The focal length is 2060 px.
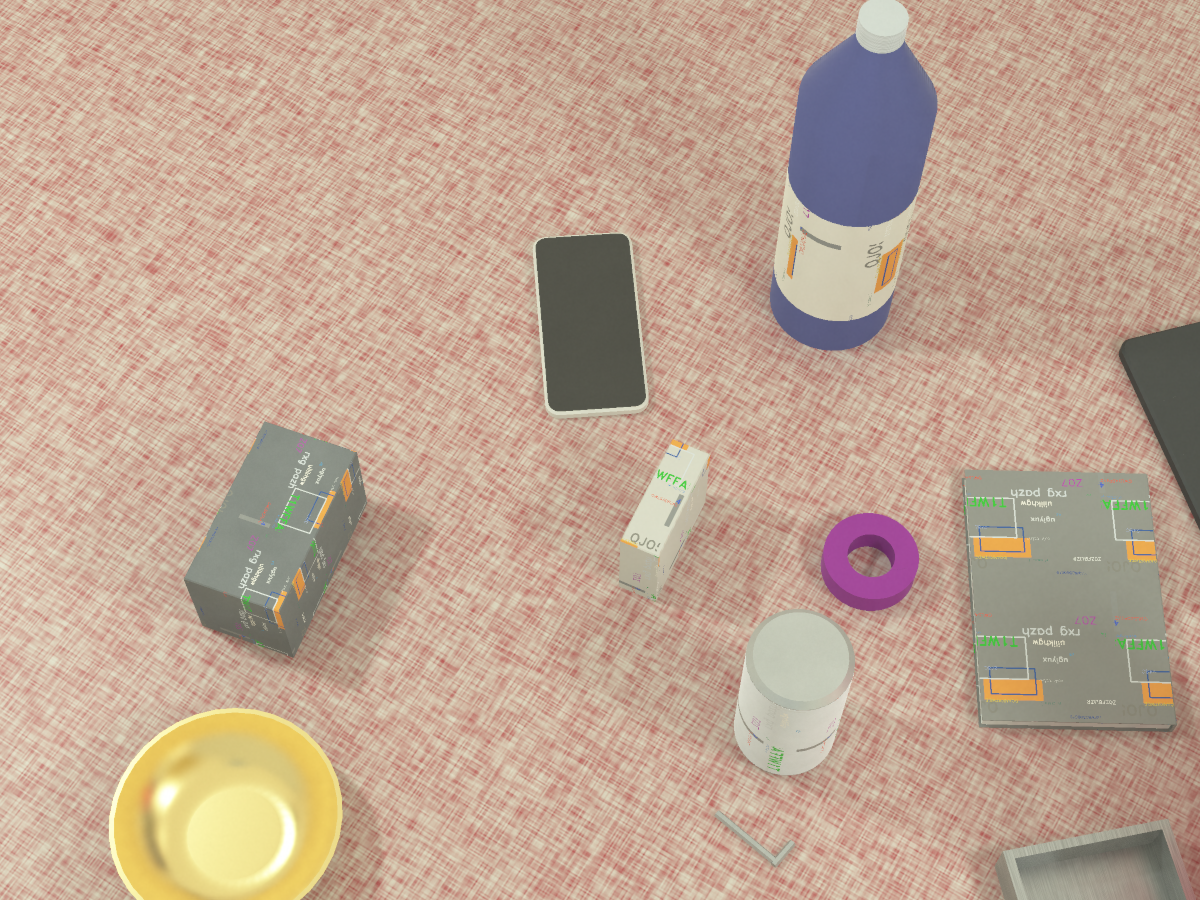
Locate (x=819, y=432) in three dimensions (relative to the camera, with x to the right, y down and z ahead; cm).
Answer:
(15.5, -1.2, 145.5)

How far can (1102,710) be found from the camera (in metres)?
1.341

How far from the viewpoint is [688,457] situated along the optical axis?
136.4cm

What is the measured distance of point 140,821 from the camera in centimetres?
129.7

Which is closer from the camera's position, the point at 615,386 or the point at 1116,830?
the point at 1116,830

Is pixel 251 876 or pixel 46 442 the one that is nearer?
pixel 251 876

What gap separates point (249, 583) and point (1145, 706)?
58.4cm

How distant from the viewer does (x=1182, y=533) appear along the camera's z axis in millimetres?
1418

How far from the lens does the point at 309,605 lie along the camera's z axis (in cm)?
136.6

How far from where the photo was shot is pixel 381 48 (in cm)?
161.8

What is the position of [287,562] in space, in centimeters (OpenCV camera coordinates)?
(-20.0, 7.2, 132.1)

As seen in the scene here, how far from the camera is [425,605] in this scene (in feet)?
4.558

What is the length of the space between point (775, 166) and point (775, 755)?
0.487m

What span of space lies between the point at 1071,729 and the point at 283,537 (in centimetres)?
52.8

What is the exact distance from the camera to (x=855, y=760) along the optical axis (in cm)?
133.8

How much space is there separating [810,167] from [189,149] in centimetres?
51.4

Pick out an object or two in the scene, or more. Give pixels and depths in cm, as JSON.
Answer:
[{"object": "box", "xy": [663, 520], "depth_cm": 134.2}, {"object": "book", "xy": [1066, 602], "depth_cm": 137.8}]

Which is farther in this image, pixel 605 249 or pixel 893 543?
pixel 605 249
